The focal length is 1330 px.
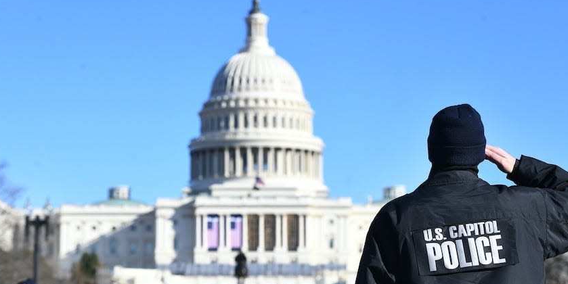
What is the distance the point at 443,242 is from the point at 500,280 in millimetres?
340

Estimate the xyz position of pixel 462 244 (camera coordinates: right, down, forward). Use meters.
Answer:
(0.86, 0.50, 6.44)

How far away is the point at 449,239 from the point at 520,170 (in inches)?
38.3

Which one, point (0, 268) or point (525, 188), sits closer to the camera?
point (525, 188)

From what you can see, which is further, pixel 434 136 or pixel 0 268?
pixel 0 268

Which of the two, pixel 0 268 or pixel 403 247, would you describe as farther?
pixel 0 268

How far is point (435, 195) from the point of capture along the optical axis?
6826mm

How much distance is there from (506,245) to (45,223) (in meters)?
36.9

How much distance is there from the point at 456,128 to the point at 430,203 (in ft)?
1.52

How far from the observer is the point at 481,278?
657 centimetres

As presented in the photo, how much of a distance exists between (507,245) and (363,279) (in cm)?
72

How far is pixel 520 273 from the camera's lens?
257 inches

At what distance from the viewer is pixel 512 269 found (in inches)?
256

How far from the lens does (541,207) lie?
22.4 ft

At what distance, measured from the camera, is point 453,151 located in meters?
6.95

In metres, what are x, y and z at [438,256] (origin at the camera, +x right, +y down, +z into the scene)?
(0.75, 0.56, 6.44)

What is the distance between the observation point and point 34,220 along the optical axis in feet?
139

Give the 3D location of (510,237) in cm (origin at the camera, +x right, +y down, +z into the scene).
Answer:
(111, 47, 655)

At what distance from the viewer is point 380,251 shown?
21.9 ft

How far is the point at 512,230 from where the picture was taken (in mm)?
6597

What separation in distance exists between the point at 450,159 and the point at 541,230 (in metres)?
0.60
